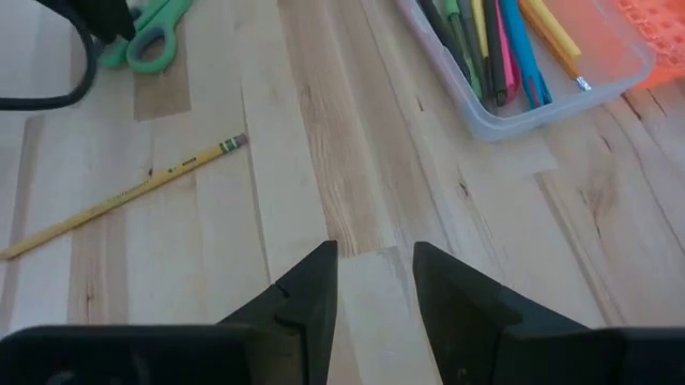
What depth does the camera see point [176, 247] at? Roughly is fine. Use a full sentence. Answer: Seen from the camera, point [176, 247] lies at a depth of 240 mm.
Which one's nearer, point [407, 21] or point [119, 309]? Use a full sentence. Answer: Of point [407, 21] and point [119, 309], nearest the camera position is point [119, 309].
Any idea how far point [407, 21] is from point [105, 293]? Roughly is fine. Use a full sentence. Answer: The straight-line distance between point [407, 21] and point [105, 293] is 319 mm.
checking depth order, point [467, 98] or point [171, 48] nearer the camera? Use a full sentence. Answer: Comparing point [467, 98] and point [171, 48], the smaller distance from the camera belongs to point [467, 98].
I'm trying to tell which is farther from the camera, point [105, 293] or point [432, 120]. Use a full sentence. Answer: When point [105, 293] and point [432, 120] are compared by camera distance, the farther is point [432, 120].
